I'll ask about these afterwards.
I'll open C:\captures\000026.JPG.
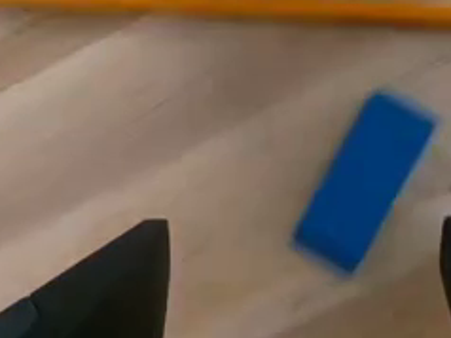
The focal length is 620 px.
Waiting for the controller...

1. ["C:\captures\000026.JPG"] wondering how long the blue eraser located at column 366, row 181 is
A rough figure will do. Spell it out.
fifty millimetres
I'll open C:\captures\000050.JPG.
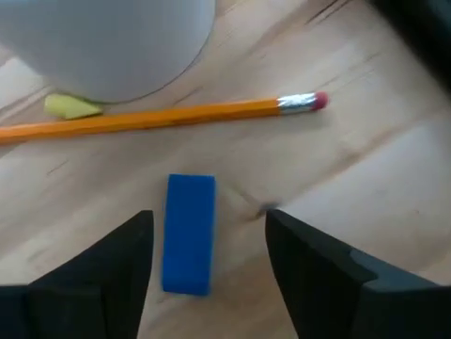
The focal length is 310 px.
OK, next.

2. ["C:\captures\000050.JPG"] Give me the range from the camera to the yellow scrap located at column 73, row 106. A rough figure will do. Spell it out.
one hundred forty millimetres
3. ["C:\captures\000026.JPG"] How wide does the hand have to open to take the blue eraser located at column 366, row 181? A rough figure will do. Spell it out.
nineteen millimetres
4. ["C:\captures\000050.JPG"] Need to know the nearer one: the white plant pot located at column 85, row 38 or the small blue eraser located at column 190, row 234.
the white plant pot
